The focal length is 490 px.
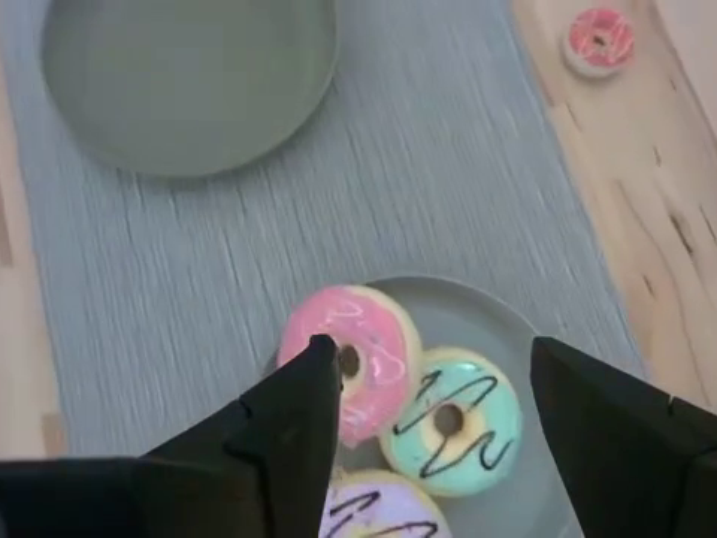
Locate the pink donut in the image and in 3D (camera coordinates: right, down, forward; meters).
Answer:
[356, 354], at (-0.001, 0.045, 0.253)

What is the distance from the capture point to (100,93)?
1.095 ft

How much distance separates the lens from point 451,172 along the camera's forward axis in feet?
1.07

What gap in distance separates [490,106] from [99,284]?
0.29m

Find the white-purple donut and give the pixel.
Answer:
(386, 514)

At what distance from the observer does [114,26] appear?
1.120ft

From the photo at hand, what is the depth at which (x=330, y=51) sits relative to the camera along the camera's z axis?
12.83 inches

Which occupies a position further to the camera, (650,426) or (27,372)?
(27,372)

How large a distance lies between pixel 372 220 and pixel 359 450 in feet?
0.48

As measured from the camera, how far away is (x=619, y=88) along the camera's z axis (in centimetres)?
33.3

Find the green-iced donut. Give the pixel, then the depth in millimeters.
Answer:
(451,417), 276 millimeters

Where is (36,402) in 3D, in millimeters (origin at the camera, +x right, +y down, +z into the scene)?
(-199, 83, 312)

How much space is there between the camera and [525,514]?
27.7cm

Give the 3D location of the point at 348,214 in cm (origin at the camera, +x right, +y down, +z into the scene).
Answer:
(-0.6, -3.6, 32.4)

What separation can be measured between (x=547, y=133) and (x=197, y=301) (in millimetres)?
261

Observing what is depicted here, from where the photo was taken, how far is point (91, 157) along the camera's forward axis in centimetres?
33.9

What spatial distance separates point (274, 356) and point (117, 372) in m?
0.10

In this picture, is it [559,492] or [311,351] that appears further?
[559,492]

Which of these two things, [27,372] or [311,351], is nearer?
[311,351]

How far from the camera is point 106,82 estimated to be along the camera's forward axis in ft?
1.10
